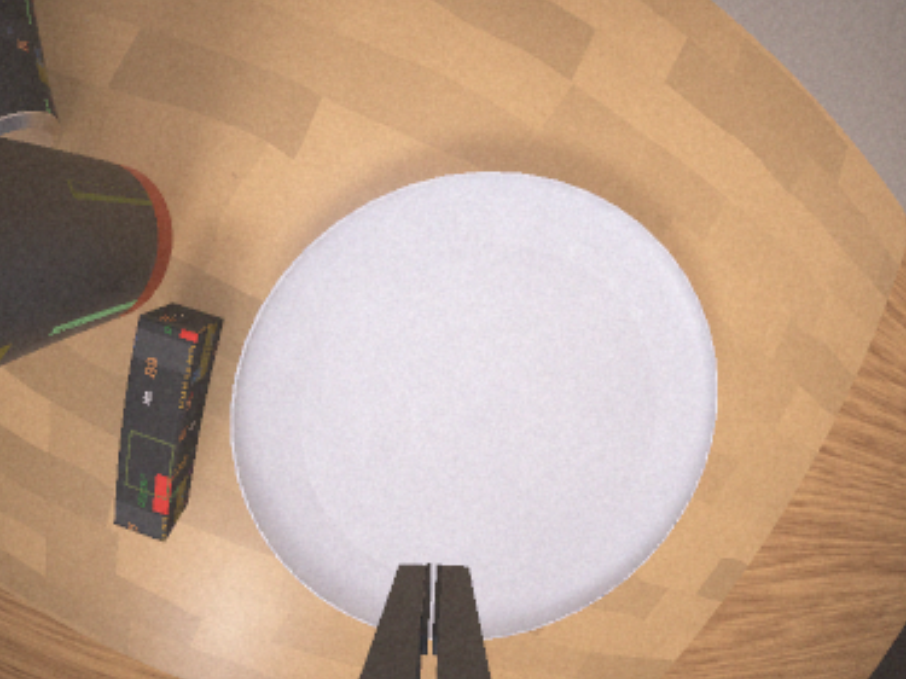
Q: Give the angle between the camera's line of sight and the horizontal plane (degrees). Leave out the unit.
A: 76
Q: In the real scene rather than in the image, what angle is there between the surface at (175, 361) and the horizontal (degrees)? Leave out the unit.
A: 1
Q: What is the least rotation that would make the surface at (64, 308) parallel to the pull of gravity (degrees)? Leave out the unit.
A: 0
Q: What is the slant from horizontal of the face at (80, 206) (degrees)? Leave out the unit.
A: 90
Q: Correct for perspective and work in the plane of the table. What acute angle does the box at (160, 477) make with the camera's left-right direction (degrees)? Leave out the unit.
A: 70
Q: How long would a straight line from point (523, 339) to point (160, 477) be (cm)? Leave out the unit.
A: 15
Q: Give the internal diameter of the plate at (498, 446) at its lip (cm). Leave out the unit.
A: 21
